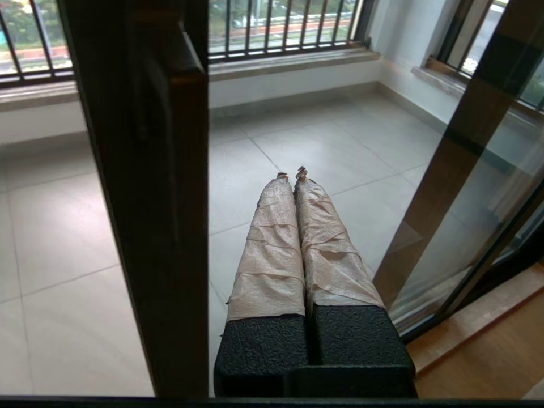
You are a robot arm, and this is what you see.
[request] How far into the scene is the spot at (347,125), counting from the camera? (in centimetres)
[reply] 227.4
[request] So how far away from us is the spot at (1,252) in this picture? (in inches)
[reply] 49.6
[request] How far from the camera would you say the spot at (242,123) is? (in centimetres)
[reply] 208.9
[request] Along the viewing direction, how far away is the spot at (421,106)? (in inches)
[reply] 100.8
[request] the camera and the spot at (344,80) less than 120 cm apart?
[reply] No.
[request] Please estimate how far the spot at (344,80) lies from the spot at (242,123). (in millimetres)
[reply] 883
